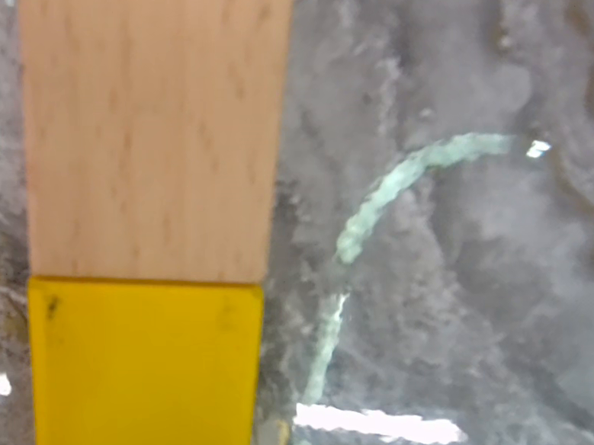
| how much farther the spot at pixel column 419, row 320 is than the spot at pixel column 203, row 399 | 2 cm |
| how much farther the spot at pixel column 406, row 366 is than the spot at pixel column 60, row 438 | 3 cm |
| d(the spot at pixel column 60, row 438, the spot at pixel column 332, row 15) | 6 cm |
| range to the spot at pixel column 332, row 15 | 7 cm |
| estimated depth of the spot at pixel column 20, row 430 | 7 cm |
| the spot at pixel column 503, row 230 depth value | 9 cm |
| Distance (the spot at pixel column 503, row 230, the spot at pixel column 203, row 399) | 5 cm |
